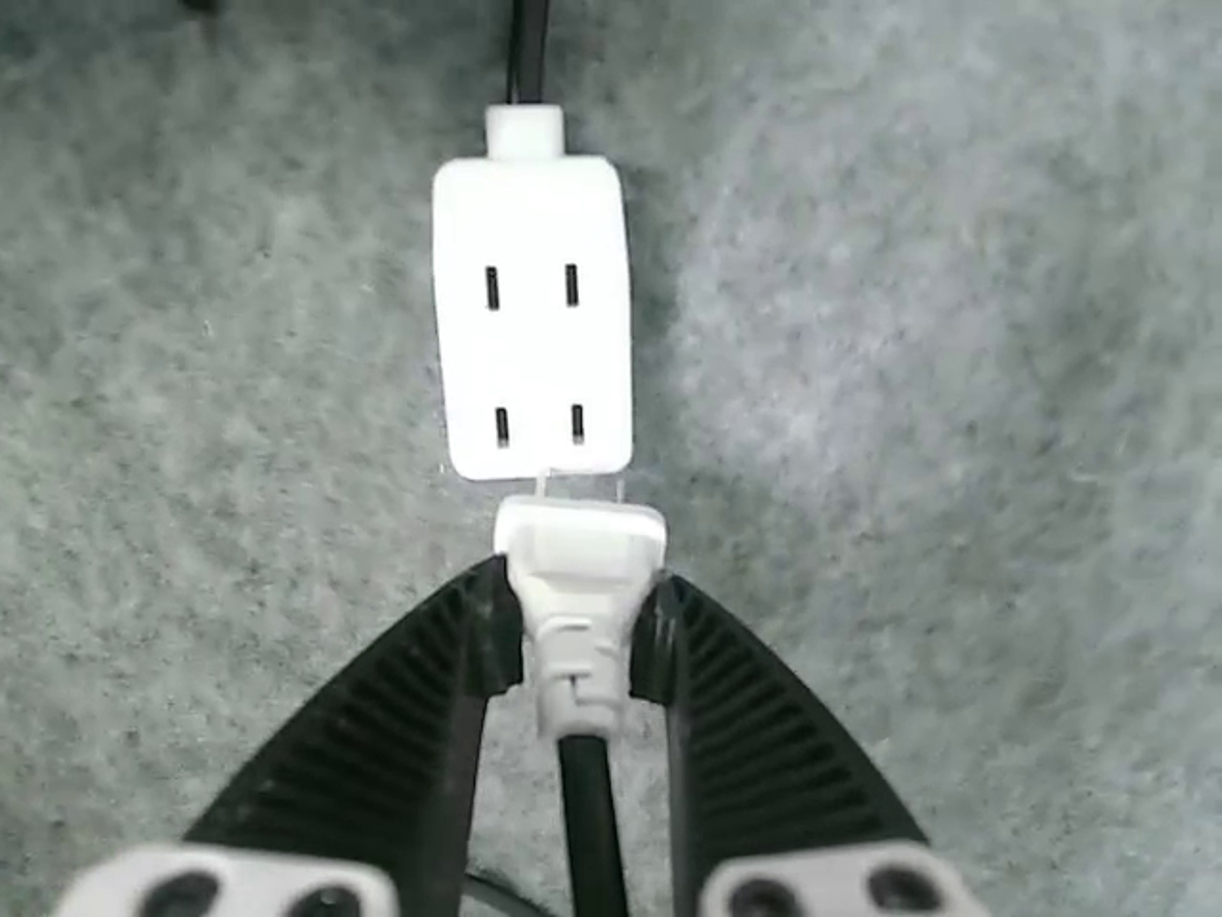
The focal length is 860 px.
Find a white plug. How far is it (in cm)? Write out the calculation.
Location: (531, 295)
Opposite edges: (528, 105), (535, 475)
Apparent span = √((535 - 528)² + (475 - 105)²) = 370 px
Physical span ≈ 5.7 cm
Distance from the camera = focal length × physical span / apparent span = 860 × 5.7 / 370 = 13.2 cm
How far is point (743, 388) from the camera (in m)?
0.160
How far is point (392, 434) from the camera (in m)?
0.161
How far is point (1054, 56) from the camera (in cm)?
13.9
